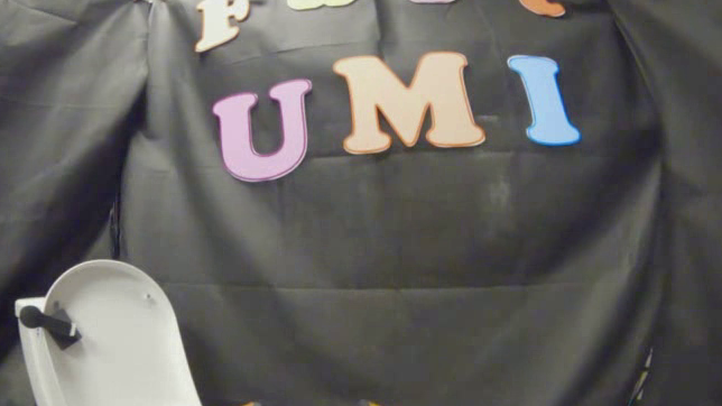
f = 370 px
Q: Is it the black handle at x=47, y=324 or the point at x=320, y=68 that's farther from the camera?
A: the point at x=320, y=68
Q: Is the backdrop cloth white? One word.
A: No
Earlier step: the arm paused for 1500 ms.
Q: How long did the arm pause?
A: 1500 ms
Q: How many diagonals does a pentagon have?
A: A pentagon has five diagonals.
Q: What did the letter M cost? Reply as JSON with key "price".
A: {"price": "can't tell from the photo"}
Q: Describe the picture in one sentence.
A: Colourful letters, including a full row reading UMI, are on a dark cloth, with a curved white object with a black part at the lower left.
